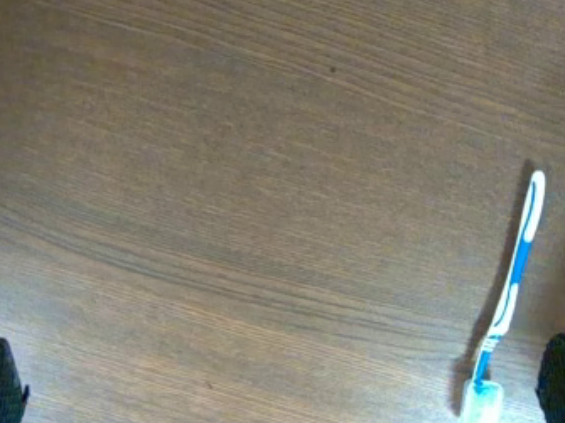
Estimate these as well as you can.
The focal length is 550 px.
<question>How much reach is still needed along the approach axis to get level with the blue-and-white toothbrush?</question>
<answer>202mm</answer>
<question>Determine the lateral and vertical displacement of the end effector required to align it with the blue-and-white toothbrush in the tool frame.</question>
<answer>138mm right, 250mm down</answer>
